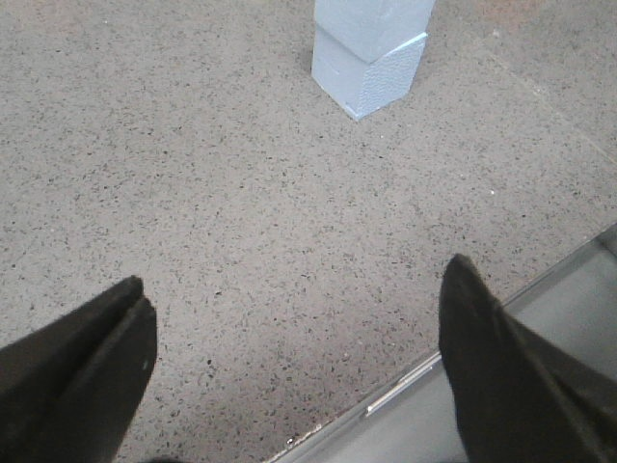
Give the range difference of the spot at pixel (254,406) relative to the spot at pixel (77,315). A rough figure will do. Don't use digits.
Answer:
eighteen centimetres
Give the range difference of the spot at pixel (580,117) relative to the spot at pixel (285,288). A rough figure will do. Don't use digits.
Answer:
ten centimetres
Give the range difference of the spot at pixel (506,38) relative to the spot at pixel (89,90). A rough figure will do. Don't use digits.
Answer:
seven centimetres
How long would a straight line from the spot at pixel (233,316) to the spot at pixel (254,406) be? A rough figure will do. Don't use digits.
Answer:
five centimetres
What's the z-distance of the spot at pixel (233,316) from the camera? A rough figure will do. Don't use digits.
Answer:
twenty-nine centimetres
